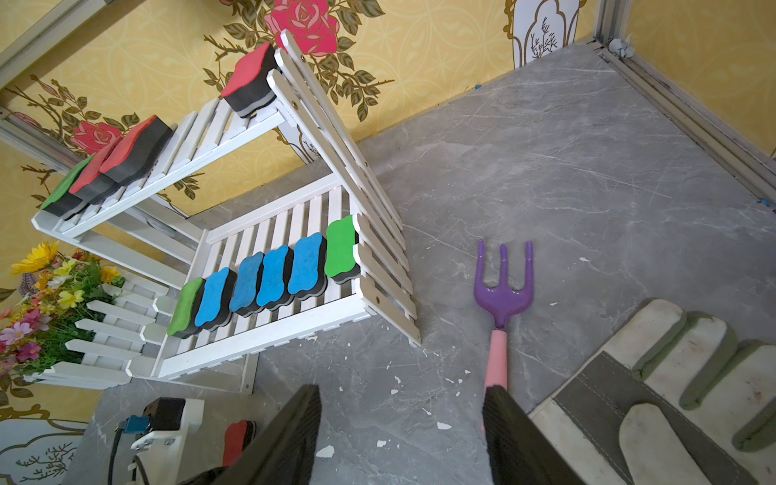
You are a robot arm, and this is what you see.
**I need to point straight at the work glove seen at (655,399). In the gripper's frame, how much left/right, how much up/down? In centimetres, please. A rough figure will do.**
Right: 24 cm / down: 14 cm.

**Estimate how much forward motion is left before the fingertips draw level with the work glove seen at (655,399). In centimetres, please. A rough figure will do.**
About 10 cm.

